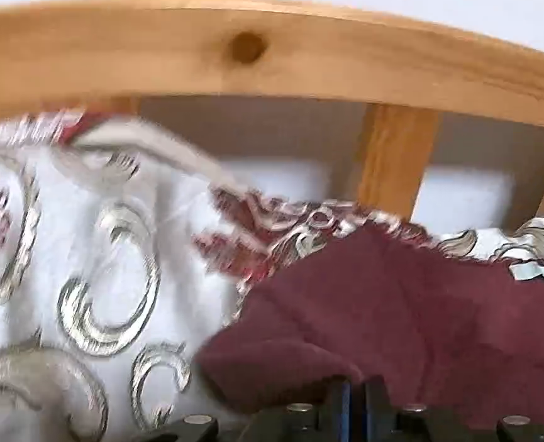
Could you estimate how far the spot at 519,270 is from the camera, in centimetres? 27.9
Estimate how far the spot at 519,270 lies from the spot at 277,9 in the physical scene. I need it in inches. 8.7
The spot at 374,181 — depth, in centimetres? 30.5
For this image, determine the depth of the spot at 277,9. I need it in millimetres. 240
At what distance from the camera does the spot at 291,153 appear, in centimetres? 30.7
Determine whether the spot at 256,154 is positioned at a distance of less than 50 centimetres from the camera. yes
